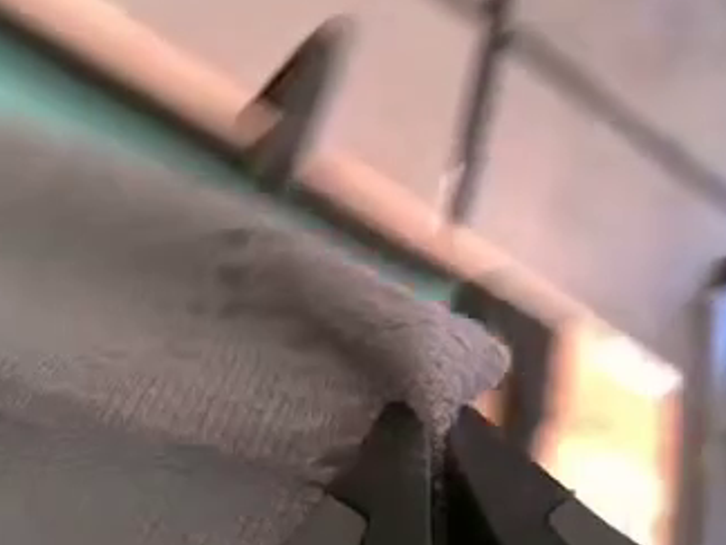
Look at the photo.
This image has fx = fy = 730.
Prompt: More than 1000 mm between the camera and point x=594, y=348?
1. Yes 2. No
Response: 2. No

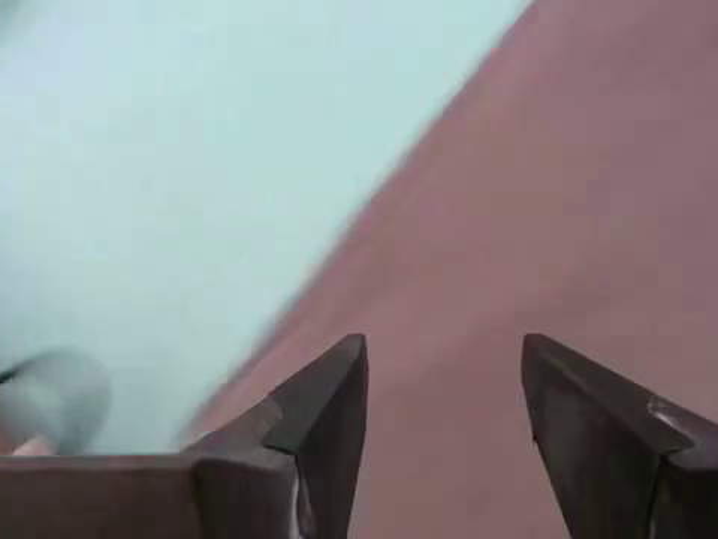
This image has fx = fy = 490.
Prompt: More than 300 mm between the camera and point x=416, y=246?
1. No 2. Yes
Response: 1. No

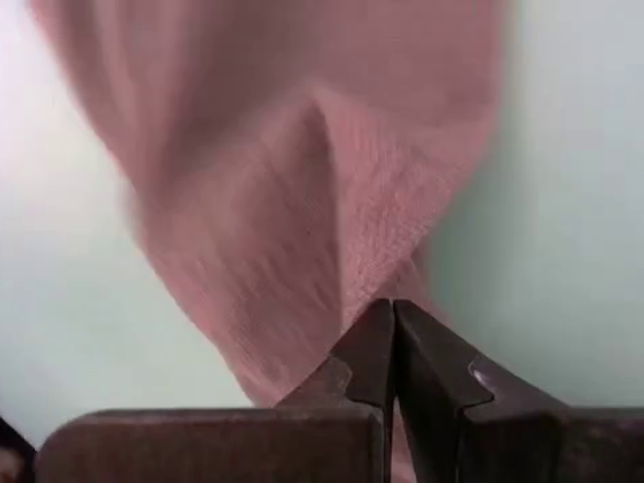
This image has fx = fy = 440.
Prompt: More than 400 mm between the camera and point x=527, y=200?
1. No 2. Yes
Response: 1. No

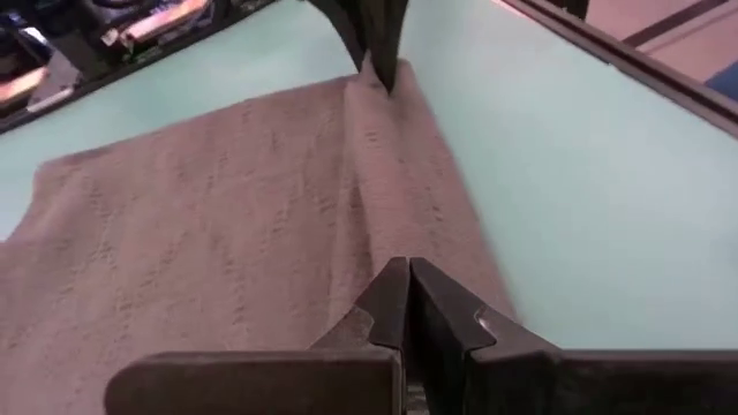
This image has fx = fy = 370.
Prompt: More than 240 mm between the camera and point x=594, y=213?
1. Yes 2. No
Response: 2. No

